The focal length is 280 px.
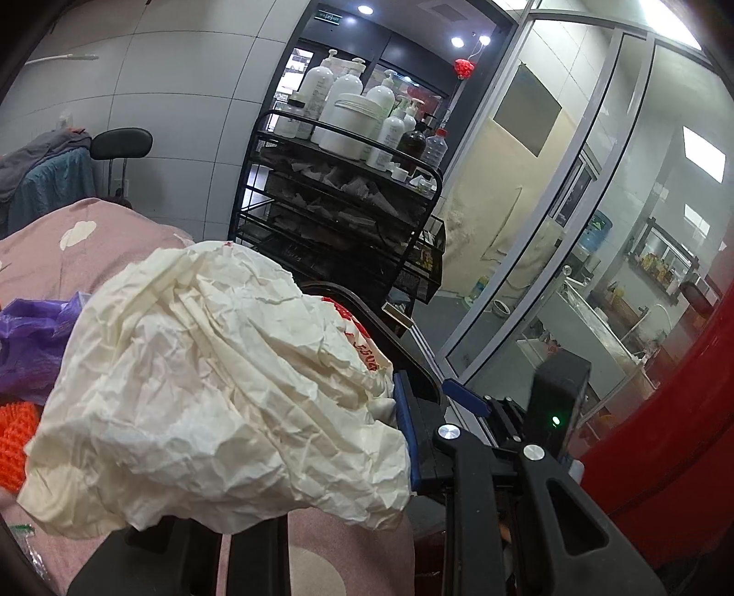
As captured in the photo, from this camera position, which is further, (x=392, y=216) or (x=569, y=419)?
(x=392, y=216)

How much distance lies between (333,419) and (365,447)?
1.2cm

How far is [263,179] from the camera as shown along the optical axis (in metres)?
0.67

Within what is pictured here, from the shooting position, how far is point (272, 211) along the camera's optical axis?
0.68 m

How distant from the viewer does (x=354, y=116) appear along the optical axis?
0.52 metres

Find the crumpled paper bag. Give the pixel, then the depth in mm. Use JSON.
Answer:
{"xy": [216, 390], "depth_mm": 65}

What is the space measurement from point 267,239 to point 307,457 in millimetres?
756

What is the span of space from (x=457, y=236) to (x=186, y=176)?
157.4cm

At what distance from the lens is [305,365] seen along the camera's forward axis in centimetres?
8.1

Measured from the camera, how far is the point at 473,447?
0.240ft

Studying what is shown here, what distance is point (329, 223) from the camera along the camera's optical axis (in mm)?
637

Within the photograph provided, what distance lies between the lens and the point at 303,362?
0.264 ft

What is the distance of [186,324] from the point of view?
0.233 ft

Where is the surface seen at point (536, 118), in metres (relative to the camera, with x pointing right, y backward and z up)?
(1.050, -1.229, 1.180)

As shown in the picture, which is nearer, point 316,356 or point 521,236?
point 316,356

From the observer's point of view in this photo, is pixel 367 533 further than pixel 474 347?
No

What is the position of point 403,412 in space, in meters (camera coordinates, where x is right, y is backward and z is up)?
(0.012, -0.092, -0.036)
